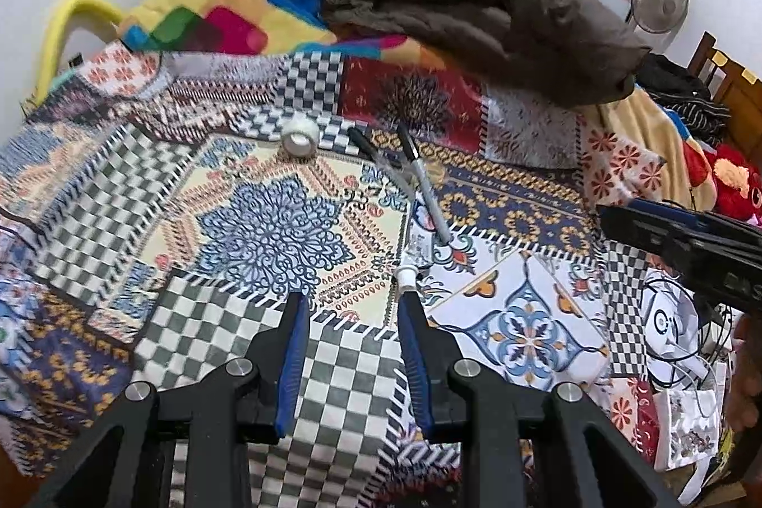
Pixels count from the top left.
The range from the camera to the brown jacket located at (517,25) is 14.3 in.
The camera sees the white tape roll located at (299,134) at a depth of 12.7 in.
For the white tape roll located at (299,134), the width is 1.5 in.
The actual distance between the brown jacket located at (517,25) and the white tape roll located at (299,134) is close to 12.5 in.
